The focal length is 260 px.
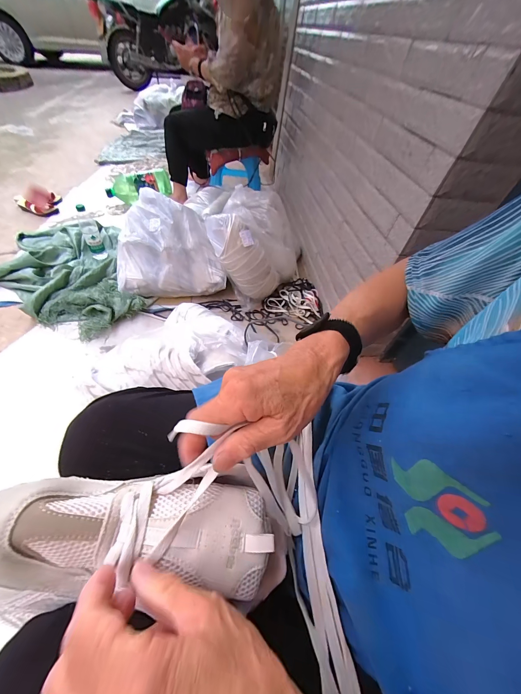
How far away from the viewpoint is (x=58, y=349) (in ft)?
2.900

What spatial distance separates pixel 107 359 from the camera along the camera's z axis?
0.708m

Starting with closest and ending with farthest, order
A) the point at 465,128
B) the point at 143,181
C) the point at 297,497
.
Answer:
1. the point at 297,497
2. the point at 465,128
3. the point at 143,181

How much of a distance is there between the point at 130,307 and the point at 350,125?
98.0 cm

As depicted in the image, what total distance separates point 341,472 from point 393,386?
98 mm

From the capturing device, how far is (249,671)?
0.122 m

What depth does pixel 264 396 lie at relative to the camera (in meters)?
0.185

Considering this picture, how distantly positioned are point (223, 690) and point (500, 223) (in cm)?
34.6

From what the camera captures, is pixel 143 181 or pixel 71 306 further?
pixel 143 181

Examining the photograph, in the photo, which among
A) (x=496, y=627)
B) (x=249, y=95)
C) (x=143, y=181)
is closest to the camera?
(x=496, y=627)

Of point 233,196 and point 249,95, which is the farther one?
point 249,95

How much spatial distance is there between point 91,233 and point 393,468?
1364 millimetres

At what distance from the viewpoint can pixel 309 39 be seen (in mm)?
1280

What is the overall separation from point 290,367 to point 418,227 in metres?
0.552

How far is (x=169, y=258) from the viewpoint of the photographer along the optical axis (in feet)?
3.268

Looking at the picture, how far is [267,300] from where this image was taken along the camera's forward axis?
3.514 feet

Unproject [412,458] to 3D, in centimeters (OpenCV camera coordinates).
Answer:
(11.3, 8.3, 20.0)

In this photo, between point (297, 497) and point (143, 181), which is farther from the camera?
point (143, 181)

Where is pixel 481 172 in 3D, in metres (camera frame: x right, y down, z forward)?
(0.407, -0.322, 0.484)

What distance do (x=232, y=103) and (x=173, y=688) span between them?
5.833 feet

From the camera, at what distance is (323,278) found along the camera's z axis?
41.14 inches

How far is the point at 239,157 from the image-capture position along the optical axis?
1.458 m

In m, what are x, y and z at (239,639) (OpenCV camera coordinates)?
(-0.011, 0.143, 0.132)
